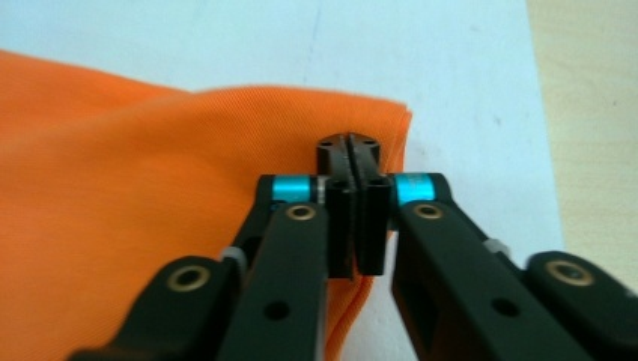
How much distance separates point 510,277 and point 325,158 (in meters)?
0.061

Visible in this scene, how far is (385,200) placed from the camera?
3.33 inches

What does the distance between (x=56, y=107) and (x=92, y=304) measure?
0.098 metres

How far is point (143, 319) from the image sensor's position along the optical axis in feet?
0.163

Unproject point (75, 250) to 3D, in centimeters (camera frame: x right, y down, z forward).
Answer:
(-9.0, 2.6, 12.0)

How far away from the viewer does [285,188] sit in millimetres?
89

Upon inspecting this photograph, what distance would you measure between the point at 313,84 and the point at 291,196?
101mm

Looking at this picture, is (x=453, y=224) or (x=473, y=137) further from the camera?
(x=473, y=137)

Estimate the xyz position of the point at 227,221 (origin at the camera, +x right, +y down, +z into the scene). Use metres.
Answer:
(-0.035, 0.016, 0.126)

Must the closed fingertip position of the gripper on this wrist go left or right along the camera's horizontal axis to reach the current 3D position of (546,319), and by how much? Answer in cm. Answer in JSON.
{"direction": "right", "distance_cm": 2.5}

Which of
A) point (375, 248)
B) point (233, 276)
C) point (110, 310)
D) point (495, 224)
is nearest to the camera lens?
point (233, 276)

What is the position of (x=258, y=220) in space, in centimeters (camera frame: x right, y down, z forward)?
(-1.5, 1.0, 8.1)

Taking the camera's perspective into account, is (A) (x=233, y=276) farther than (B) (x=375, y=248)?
No

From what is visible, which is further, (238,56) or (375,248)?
(238,56)

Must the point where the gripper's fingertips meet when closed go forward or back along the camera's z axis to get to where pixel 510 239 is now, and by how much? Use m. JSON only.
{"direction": "forward", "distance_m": 0.027}

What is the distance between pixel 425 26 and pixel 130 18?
17.5 cm

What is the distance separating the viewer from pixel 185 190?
134mm

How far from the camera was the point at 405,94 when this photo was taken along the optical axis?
0.563 ft

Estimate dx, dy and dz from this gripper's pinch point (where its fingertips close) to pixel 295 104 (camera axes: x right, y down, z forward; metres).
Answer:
(-0.017, -0.035, 0.011)

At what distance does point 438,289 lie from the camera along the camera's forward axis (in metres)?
0.058

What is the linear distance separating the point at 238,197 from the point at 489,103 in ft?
0.447

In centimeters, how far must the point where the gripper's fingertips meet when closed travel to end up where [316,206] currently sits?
3.8

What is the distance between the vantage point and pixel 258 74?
0.175 m

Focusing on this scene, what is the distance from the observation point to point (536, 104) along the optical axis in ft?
0.560

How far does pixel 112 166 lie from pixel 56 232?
32mm

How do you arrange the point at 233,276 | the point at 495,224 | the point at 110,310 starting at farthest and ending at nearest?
the point at 495,224, the point at 110,310, the point at 233,276

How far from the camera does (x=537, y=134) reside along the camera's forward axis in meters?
0.163
